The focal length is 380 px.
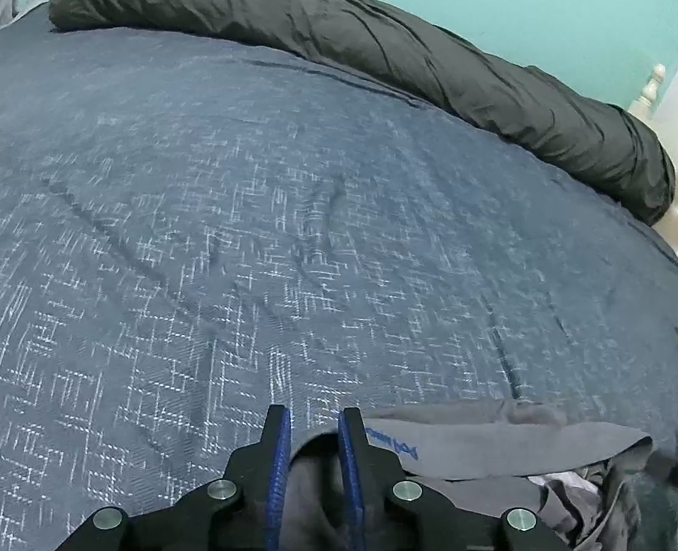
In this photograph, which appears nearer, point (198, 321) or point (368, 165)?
point (198, 321)

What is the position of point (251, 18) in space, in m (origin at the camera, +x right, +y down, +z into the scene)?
(-0.158, -0.512, 0.599)

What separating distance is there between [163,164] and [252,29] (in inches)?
21.07

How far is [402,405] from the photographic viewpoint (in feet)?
0.59

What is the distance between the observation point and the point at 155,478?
11.4cm

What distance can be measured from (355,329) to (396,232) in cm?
12.1

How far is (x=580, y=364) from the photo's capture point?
0.28m

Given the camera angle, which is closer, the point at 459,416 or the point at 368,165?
the point at 459,416

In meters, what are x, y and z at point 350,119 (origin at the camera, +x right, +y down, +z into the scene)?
(0.018, -0.216, 0.487)

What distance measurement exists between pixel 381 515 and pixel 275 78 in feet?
1.91

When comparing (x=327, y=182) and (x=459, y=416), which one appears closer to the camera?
(x=459, y=416)

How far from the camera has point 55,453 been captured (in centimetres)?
10.1

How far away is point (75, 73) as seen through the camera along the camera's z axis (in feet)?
1.18

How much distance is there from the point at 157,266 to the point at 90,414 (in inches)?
3.53

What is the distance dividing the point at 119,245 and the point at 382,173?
27.4 cm

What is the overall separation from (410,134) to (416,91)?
26.7 centimetres

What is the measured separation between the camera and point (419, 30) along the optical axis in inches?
29.02

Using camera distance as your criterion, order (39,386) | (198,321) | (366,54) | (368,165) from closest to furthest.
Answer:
(39,386) → (198,321) → (368,165) → (366,54)

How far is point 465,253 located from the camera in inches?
12.75

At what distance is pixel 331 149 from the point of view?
0.38 m

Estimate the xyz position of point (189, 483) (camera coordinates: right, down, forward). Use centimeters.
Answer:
(-5.6, 7.8, 11.8)

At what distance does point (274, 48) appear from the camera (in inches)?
25.41

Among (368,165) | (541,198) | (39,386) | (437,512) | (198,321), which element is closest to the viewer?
(437,512)
